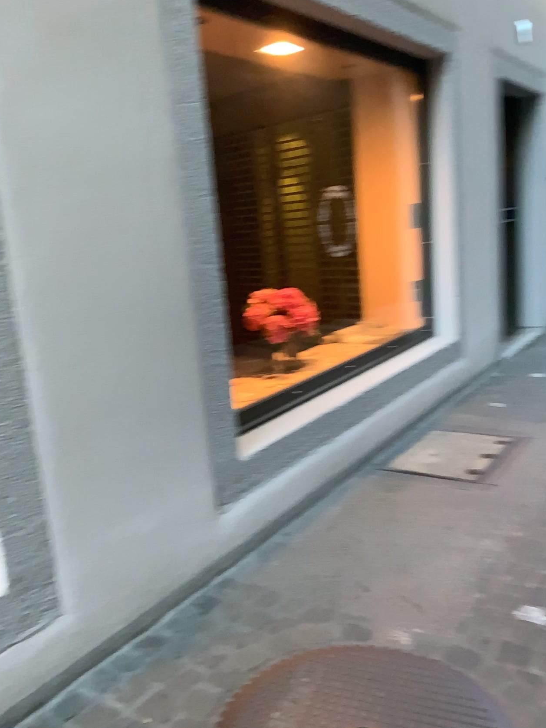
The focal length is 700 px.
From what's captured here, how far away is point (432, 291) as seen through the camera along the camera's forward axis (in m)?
4.41

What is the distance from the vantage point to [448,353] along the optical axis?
4.33 m

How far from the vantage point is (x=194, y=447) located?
7.59 ft

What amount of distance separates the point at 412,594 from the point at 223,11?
221cm

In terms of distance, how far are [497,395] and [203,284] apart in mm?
2716

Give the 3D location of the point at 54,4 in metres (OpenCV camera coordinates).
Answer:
(-0.55, -0.91, 1.76)

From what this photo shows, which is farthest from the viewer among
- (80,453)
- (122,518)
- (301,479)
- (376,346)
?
(376,346)

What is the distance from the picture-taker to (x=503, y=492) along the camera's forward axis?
2.91m

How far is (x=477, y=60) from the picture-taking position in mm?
4344

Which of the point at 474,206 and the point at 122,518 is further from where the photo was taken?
the point at 474,206

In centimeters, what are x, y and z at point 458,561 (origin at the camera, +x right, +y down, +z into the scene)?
(64, 68, 241)

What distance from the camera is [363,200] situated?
14.7 ft

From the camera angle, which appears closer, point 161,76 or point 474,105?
point 161,76

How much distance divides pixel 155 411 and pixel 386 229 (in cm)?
274

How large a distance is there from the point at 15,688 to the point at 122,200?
51.9 inches

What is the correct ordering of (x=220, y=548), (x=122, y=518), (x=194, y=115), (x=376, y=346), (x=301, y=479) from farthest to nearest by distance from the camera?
(x=376, y=346) → (x=301, y=479) → (x=220, y=548) → (x=194, y=115) → (x=122, y=518)

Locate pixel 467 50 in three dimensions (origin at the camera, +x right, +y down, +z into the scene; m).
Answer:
(1.19, -1.91, 4.20)

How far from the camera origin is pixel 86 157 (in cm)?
187

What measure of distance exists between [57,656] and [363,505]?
1432 mm

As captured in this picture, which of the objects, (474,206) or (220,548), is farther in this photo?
(474,206)

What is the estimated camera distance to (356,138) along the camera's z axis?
173 inches

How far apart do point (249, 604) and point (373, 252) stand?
284 cm

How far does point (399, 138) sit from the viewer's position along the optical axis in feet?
14.2
